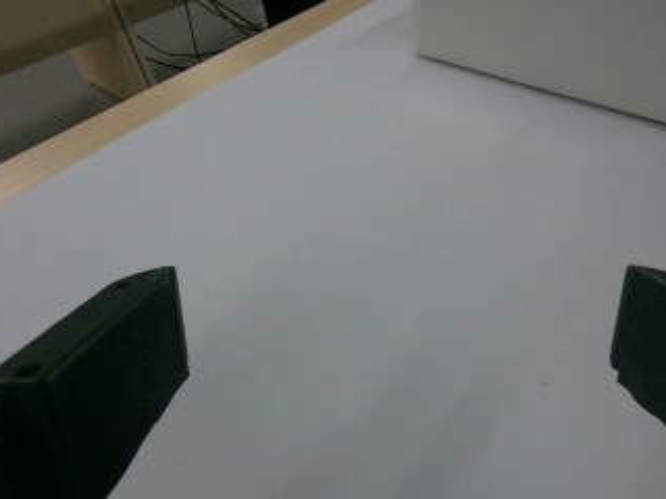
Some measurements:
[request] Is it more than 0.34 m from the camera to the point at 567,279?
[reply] No.
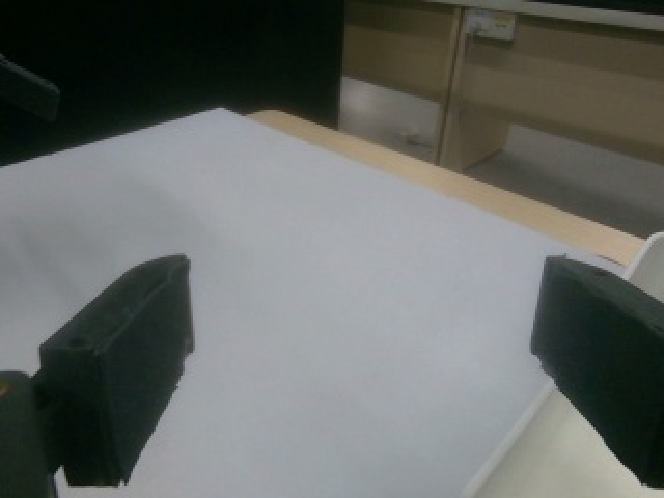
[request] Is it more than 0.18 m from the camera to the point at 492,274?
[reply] Yes.
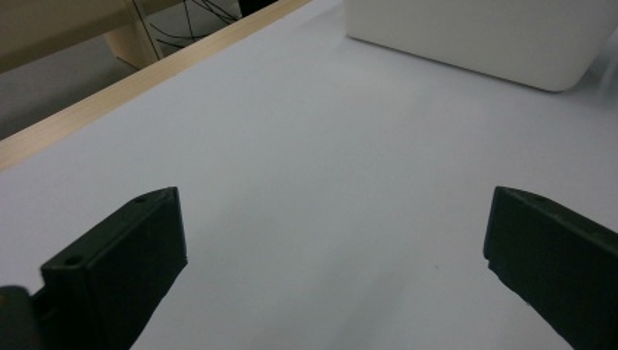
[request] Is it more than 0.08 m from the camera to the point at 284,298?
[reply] Yes.
